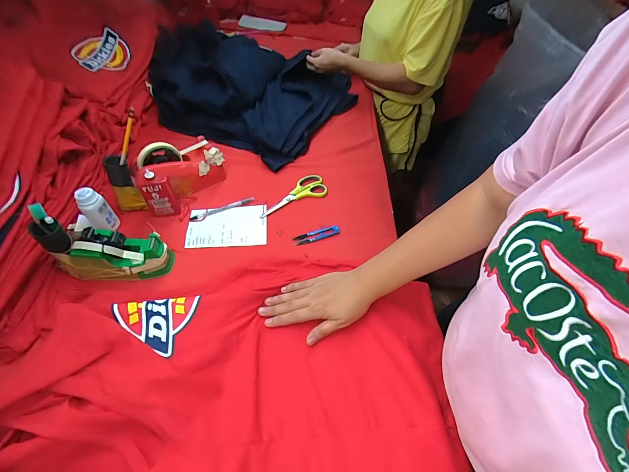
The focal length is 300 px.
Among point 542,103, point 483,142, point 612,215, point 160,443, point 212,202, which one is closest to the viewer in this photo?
point 612,215

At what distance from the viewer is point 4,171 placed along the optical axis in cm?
51.7

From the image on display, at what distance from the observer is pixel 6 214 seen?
50.9 cm

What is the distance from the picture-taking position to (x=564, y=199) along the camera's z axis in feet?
0.743

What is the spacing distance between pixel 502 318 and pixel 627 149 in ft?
0.487

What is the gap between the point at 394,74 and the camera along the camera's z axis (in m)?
0.899

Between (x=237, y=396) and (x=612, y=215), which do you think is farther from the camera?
(x=237, y=396)

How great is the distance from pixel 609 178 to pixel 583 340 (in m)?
0.110

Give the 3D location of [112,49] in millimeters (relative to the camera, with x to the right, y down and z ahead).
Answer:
(-586, -542, 867)

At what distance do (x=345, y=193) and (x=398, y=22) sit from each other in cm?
54.5

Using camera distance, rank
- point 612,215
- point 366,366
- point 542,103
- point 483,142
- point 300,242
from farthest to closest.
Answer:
point 483,142
point 542,103
point 300,242
point 366,366
point 612,215

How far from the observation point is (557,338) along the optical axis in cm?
21.8

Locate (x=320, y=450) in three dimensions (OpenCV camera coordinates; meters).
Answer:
(0.009, 0.287, 0.401)

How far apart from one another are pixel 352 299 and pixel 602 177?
337 mm

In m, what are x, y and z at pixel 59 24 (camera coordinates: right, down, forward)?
(-0.734, -0.607, 0.860)

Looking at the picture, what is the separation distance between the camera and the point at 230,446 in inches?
15.51

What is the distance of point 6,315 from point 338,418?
21.69 inches

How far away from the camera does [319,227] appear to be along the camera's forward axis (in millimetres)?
657

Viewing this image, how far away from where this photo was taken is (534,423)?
23.3 centimetres

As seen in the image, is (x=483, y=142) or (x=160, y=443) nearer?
(x=160, y=443)

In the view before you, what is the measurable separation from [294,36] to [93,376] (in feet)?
4.408

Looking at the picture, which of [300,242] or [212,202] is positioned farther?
[212,202]

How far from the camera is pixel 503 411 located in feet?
0.914
